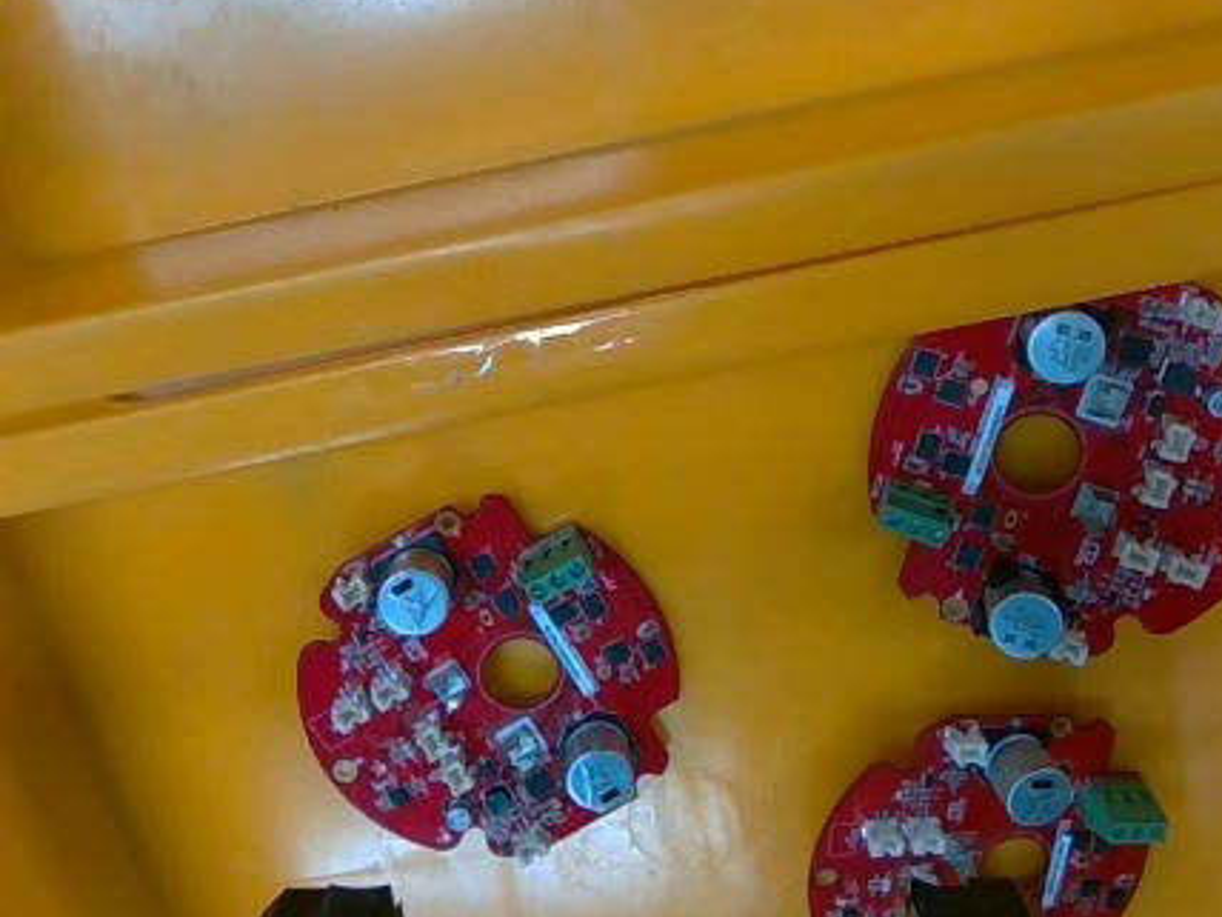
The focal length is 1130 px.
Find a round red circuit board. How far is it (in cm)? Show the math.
Location: (863, 864)
Endpoints: (815, 855), (1085, 825)
Apparent size = √((1085 − 815)² + (855 − 825)²) = 272 px
True size ≈ 7.1 cm
Depth = focal length × true size ÷ apparent size = 1130 × 7.1 ÷ 272 = 29.5 cm
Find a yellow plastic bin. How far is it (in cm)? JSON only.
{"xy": [384, 21], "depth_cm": 23.9}
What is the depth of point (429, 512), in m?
0.271
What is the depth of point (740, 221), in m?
0.185
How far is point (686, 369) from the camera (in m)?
0.193
